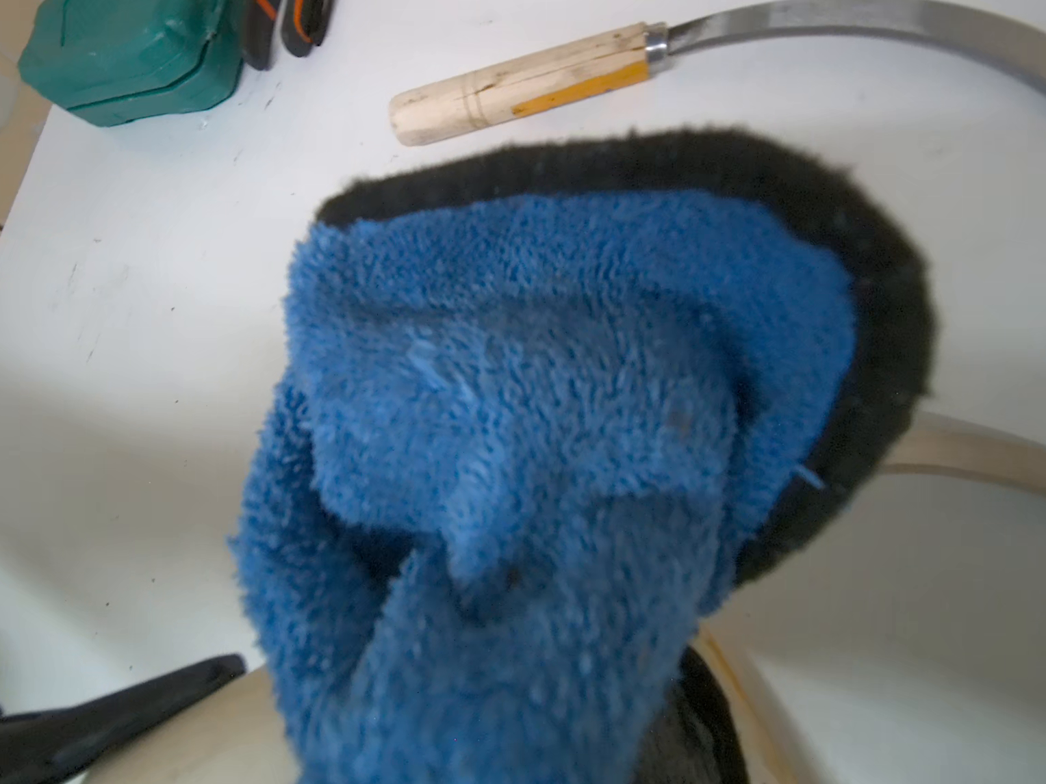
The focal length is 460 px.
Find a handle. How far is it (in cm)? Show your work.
Position in the image: (591, 66)
Edge pixels: (392, 125), (665, 44)
Size in pixels = √((665 − 392)² + (125 − 44)²) = 285 px
Physical size ≈ 13.7 cm
Distance from the camera = focal length × physical size ÷ size in pixels = 460 × 13.7 ÷ 285 = 22.1 cm
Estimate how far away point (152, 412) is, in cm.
29.3
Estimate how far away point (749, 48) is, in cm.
19.8
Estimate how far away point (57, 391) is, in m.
0.341
